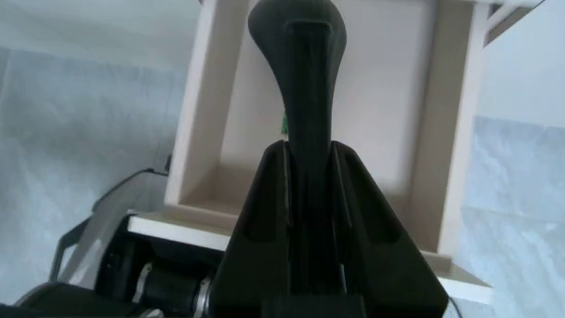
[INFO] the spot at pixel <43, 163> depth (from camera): 42 inches
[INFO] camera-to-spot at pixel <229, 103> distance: 21 inches
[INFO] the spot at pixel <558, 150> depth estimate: 33 inches
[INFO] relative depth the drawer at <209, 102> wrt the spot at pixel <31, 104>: -24 inches
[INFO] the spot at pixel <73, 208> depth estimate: 42 inches
